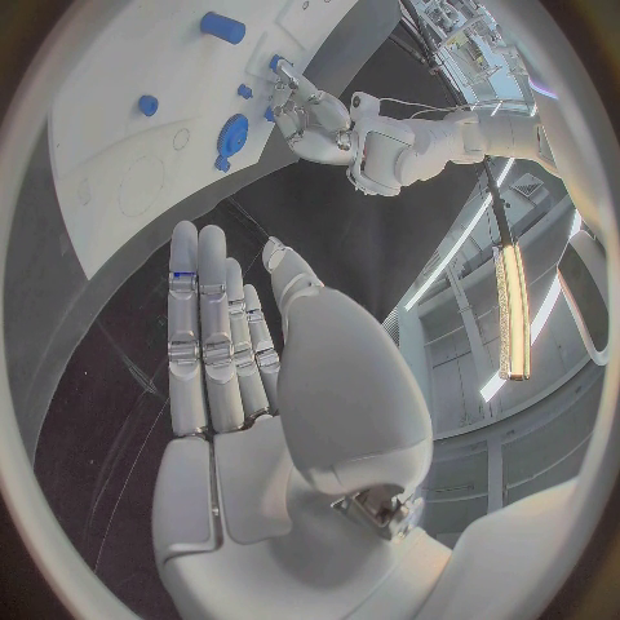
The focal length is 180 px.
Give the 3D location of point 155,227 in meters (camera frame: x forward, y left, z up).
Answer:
(0.191, 0.220, 0.096)

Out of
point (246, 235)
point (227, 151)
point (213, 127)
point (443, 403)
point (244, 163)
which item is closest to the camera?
point (213, 127)

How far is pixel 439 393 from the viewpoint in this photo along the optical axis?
6.620 feet

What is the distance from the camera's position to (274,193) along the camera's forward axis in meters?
0.91

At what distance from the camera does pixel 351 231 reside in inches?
42.11

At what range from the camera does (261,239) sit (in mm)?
882

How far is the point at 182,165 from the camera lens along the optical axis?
16.7 centimetres

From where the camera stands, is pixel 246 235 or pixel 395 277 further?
pixel 395 277

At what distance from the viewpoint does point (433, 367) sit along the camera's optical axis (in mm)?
2250

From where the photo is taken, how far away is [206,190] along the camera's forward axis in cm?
26.3

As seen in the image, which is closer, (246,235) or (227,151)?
(227,151)

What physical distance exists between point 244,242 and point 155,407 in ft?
2.37

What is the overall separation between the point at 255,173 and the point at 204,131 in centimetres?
28.2

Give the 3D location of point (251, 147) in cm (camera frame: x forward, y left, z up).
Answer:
(29.9, 11.3, 27.3)

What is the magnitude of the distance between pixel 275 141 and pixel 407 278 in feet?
4.08

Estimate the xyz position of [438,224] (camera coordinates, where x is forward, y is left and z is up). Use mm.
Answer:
(1040, -1019, 521)

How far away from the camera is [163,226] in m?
0.21

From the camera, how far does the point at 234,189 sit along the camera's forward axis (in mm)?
370

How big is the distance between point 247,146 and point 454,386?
3036 mm

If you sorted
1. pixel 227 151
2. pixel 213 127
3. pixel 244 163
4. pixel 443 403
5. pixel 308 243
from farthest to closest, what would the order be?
pixel 443 403 → pixel 308 243 → pixel 244 163 → pixel 227 151 → pixel 213 127

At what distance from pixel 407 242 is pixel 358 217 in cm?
41.7

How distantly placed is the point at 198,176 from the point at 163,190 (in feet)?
0.23

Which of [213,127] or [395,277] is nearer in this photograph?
[213,127]
